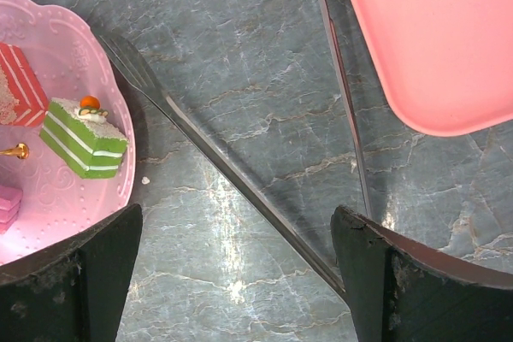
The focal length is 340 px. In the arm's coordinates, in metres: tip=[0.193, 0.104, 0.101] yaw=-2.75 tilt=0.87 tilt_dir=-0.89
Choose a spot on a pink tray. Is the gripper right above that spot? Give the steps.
Pink tray: pixel (438, 25)
Going straight down, the gripper lands at: (277, 191)
Gap right in the picture ≈ 0.098 m
Gap up in the picture ≈ 0.101 m
Picture right, in the arm's axes = (cos(yaw), sin(yaw)) = (cos(-2.75), sin(-2.75)) = (-0.924, -0.382)
Picture up, in the arm's axes = (-sin(yaw), cos(yaw)) = (0.382, -0.924)
Move = gap right × picture right + gap up × picture up = 0.098 × (-0.924, -0.382) + 0.101 × (0.382, -0.924) = (-0.052, -0.131) m
New position = tip + move = (0.193, 0.104) + (-0.052, -0.131) = (0.141, -0.027) m
Length of the move = √((-0.052)² + (-0.131)²) = 0.141 m
Lined up (within 0.02 m)? 0.141 ≥ 0.02, so no
